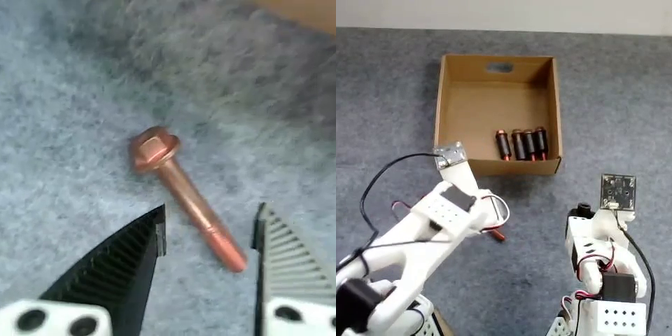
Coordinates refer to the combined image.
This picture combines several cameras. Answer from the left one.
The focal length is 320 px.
Work out how far the spot at (45, 172) is from the camera's viewpoint. In centimetres, please. Use a full sentence.
The spot at (45, 172) has a depth from the camera of 11.9 centimeters.

Give the 3D distance separating the spot at (144, 234) and the copper bolt at (182, 193). In centimetres, please. Use a full sentence.
Between the spot at (144, 234) and the copper bolt at (182, 193), the distance is 2.2 centimeters.

How far off is the spot at (273, 305) from the spot at (28, 261) (centimetres)? Use a full sentence.
Going straight from the spot at (28, 261) to the spot at (273, 305) covers 9.8 centimeters.

How far is the copper bolt at (182, 193) from me, looking through this camera (centimetres)? Use a full sentence.
By my estimate, the copper bolt at (182, 193) is 12.1 centimeters from the camera.

What is the direct line distance between the spot at (96, 239) and the spot at (45, 172) (centimetres)? Use a full sentence.
The 3D distance between the spot at (96, 239) and the spot at (45, 172) comes to 3.4 centimeters.

